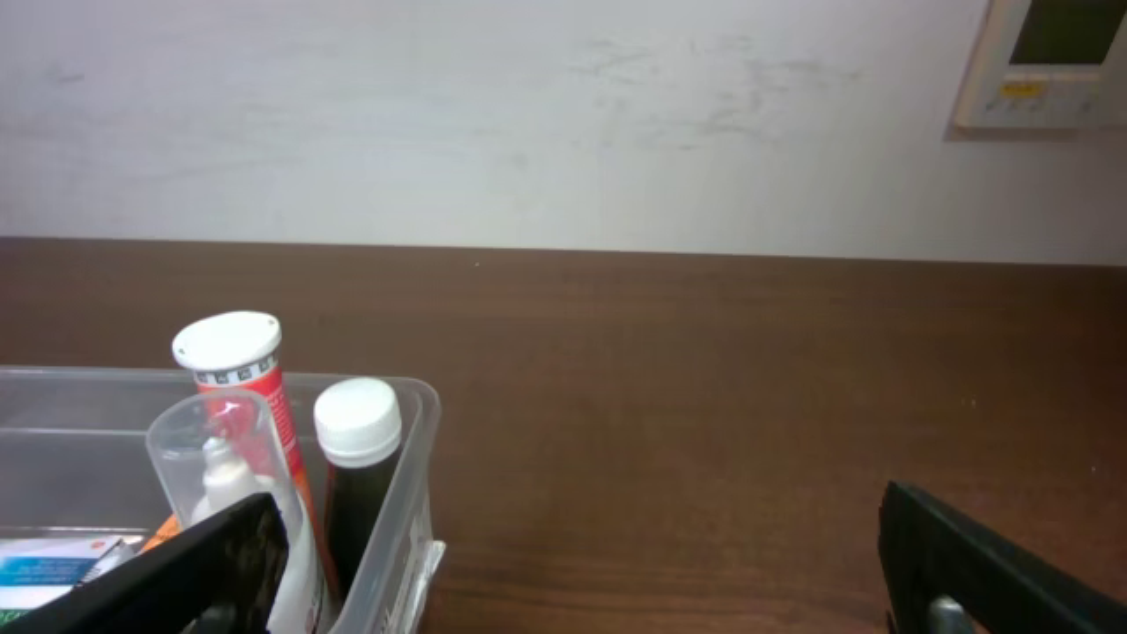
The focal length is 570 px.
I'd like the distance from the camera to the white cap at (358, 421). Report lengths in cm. Maybe 20.3 centimeters.
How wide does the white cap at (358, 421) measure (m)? Around 0.028 meters across.
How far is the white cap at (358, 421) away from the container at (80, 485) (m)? I'd say 0.223 meters.
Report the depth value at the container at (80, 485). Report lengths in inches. About 12.1 inches from the camera.
